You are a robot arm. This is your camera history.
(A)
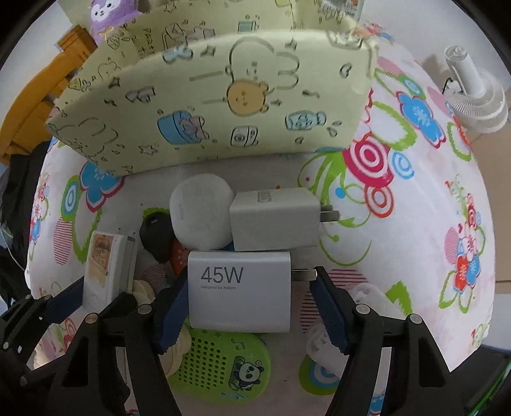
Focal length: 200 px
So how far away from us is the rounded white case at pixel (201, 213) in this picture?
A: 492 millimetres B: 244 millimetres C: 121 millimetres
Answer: C
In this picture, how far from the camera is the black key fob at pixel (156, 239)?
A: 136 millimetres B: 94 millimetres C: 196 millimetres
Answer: A
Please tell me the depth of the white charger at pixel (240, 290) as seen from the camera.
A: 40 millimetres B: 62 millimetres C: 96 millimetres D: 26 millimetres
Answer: C
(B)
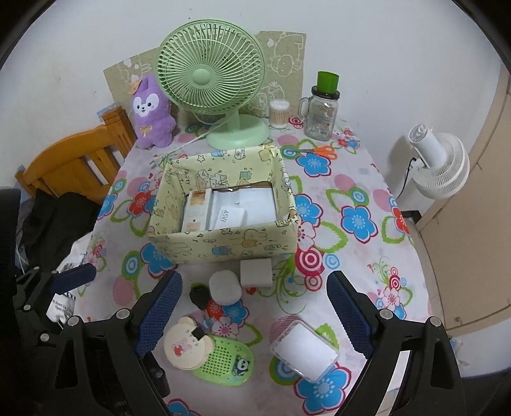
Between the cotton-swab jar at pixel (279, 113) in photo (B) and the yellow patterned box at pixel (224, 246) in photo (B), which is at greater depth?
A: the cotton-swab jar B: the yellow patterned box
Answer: A
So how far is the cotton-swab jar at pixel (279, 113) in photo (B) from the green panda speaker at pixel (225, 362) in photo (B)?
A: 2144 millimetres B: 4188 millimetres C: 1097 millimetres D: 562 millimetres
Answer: D
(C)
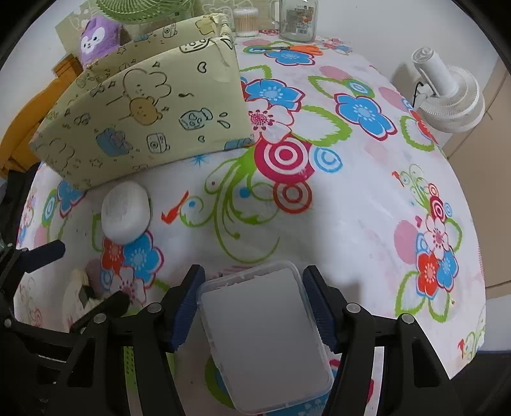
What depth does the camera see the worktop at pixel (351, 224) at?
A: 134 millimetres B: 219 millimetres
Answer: A
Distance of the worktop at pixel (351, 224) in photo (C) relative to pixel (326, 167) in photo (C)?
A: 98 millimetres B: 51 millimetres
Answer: B
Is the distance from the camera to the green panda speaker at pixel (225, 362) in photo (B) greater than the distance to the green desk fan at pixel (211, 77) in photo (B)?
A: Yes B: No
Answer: B
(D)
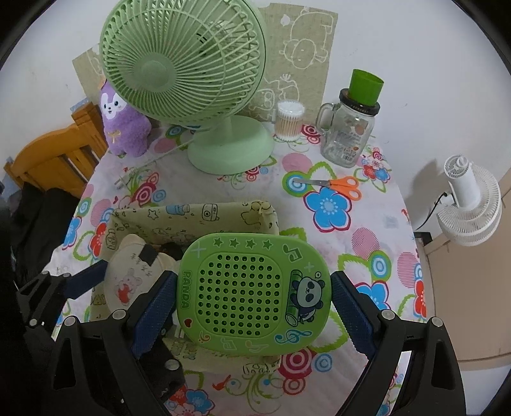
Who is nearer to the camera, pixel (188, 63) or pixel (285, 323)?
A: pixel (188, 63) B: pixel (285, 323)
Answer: B
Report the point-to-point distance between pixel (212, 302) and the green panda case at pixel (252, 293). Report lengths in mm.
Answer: 23 millimetres
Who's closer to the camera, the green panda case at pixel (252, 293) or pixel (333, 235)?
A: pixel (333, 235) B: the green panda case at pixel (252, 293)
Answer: B
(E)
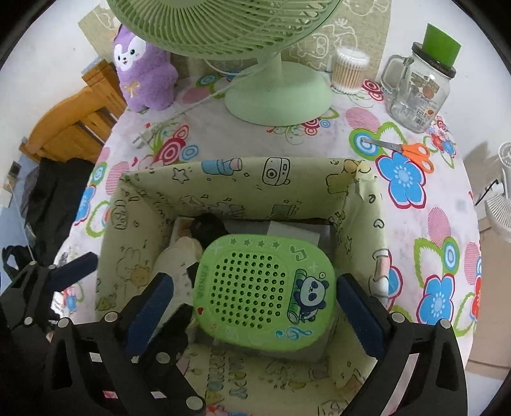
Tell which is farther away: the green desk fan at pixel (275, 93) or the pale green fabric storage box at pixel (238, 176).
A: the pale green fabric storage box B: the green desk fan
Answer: B
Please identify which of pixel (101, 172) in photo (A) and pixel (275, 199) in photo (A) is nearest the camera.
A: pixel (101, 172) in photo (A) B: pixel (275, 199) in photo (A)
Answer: B
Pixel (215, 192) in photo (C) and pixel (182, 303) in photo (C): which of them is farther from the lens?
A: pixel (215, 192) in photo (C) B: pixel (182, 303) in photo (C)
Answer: A
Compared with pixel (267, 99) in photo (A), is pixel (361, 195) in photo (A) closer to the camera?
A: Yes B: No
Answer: B
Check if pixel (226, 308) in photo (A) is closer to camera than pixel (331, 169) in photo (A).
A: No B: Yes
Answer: B
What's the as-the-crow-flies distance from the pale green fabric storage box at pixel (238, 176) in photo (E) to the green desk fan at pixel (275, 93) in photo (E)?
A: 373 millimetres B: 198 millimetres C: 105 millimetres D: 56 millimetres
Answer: B
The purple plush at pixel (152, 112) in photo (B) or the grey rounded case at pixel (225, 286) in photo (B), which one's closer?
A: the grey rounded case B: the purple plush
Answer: A
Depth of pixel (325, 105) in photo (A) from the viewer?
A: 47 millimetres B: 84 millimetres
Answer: B
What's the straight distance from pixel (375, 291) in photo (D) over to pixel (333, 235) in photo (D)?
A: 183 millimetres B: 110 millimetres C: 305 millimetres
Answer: B
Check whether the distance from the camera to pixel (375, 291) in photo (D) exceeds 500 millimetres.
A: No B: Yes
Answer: A
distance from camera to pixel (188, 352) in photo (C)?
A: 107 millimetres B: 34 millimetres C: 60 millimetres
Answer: A
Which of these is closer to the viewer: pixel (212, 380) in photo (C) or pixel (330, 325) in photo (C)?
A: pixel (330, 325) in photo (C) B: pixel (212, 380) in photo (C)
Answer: A
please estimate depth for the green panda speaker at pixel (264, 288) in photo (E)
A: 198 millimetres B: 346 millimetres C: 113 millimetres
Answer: C
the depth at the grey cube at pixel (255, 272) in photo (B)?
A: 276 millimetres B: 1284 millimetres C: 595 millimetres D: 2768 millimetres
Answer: A
